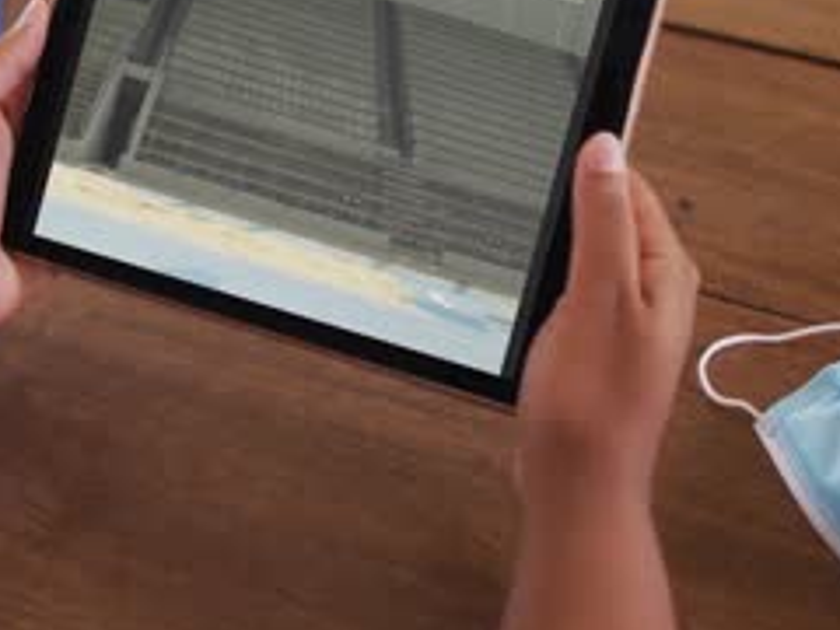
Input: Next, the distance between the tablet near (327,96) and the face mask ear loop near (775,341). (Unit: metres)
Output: Around 0.213 m
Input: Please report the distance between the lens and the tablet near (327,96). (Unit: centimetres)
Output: Around 92.3 cm
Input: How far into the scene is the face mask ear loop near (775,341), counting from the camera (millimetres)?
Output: Around 938 mm
